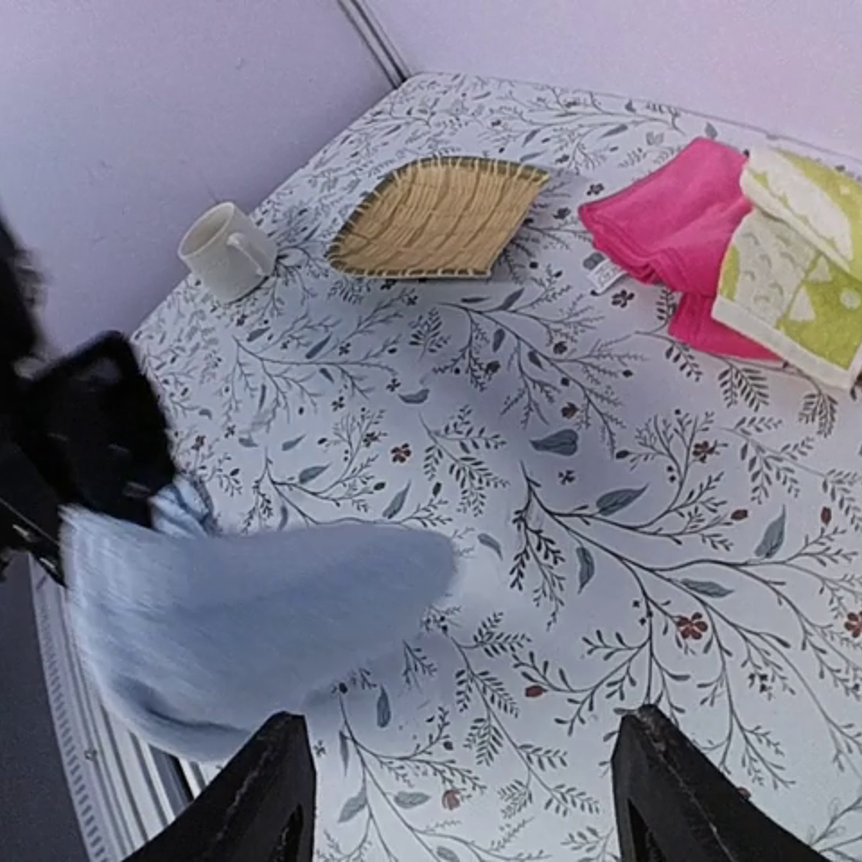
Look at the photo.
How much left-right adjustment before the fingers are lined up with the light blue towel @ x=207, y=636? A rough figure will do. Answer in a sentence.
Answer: I need to move sideways to line up with the light blue towel @ x=207, y=636, and the move is 8 cm left.
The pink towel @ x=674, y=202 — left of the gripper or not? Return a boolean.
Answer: false
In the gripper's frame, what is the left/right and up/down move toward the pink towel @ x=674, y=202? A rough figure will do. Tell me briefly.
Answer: Move 17 cm right and 6 cm up.
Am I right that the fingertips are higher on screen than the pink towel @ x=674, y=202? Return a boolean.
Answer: False.
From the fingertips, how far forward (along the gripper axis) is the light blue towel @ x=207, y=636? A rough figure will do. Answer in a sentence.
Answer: In the gripper's forward direction, the gap from the tips to the light blue towel @ x=207, y=636 measures 6 cm.
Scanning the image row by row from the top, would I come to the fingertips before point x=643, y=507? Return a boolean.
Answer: False.
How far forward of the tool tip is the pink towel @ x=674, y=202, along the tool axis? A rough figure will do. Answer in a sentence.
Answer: Ignoring sideways offset, the pink towel @ x=674, y=202 is ahead of the fingertips along the approach axis by 40 cm.
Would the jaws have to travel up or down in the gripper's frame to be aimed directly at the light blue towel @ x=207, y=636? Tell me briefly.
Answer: Move the gripper down.
